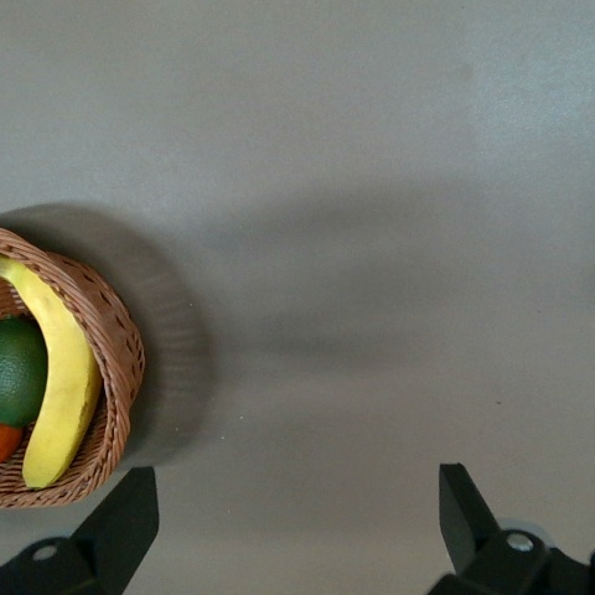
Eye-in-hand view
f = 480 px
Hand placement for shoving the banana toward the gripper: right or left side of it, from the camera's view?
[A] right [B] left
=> B
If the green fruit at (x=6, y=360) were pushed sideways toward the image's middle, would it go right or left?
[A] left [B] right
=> B
